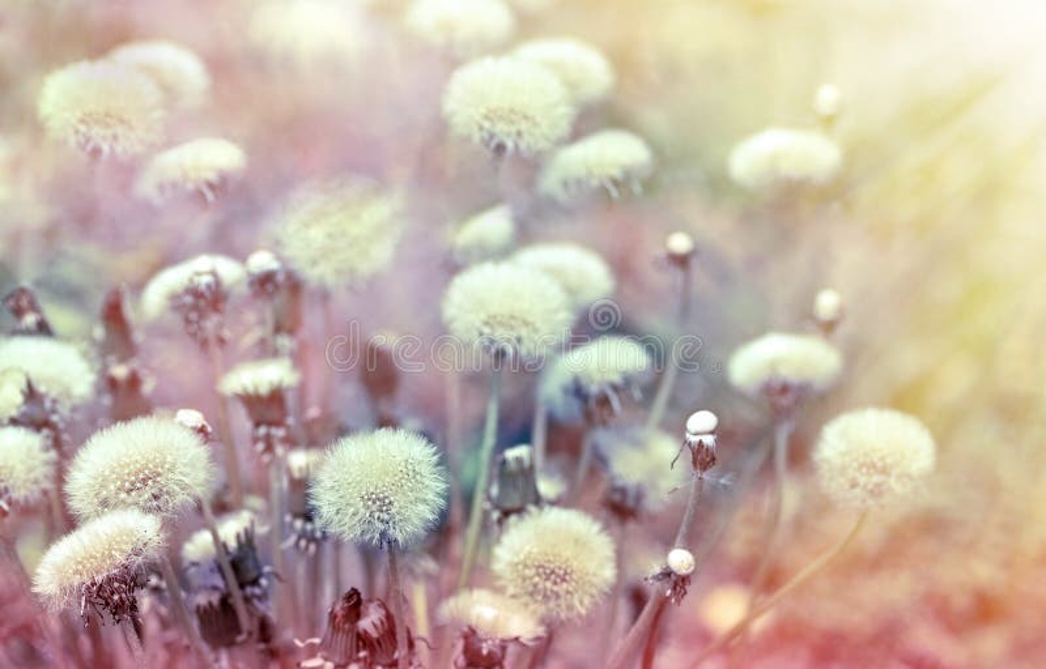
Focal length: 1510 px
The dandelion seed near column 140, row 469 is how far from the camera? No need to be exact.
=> Approx. 440 mm
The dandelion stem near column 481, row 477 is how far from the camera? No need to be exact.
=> Approx. 536 mm
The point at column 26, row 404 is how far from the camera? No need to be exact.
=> Approx. 506 mm
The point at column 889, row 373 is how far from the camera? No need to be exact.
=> Approx. 632 mm
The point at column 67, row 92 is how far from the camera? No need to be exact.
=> Approx. 549 mm
